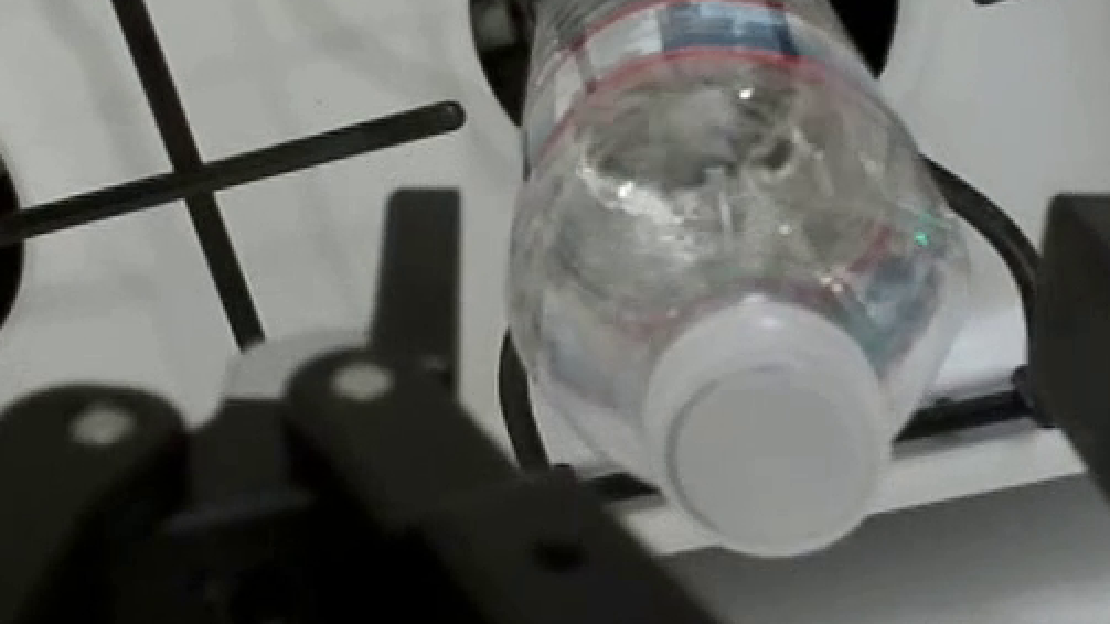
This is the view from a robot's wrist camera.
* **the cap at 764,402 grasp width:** 28 mm
